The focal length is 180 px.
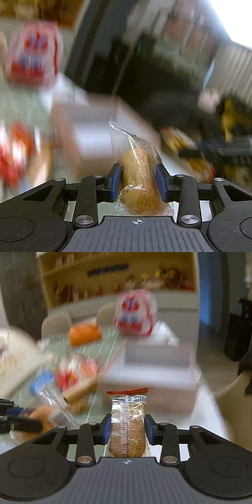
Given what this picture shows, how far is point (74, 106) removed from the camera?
0.428 m

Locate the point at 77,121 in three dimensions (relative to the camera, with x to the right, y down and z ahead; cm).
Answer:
(-12.5, -1.1, 45.0)

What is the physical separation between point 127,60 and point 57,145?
2196 millimetres

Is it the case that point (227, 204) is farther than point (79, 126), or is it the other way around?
point (79, 126)

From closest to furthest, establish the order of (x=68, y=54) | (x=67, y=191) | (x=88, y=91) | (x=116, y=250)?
1. (x=116, y=250)
2. (x=67, y=191)
3. (x=68, y=54)
4. (x=88, y=91)

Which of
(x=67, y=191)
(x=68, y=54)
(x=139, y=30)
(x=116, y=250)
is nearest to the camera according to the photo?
(x=116, y=250)

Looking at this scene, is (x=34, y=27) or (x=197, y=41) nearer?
(x=34, y=27)

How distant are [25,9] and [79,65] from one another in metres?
2.109

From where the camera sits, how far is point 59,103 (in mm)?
392

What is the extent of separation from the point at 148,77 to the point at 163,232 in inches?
87.33

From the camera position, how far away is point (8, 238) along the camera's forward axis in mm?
43

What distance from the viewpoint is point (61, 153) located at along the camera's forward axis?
0.334 m

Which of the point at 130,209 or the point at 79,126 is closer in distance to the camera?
the point at 130,209

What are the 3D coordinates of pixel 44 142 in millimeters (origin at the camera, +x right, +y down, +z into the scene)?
(-171, 34, 348)

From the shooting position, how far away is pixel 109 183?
101 mm

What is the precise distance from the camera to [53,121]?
1.232 ft

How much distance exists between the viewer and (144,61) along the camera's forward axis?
2.160 m

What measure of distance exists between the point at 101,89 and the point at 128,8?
1.296 meters

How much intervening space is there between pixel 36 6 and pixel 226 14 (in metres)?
3.091

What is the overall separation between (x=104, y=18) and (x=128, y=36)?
90.7cm

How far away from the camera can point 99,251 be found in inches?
1.76

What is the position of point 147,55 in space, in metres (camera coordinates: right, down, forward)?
(0.273, -0.915, 2.177)

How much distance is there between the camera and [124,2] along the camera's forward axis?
94.08 inches
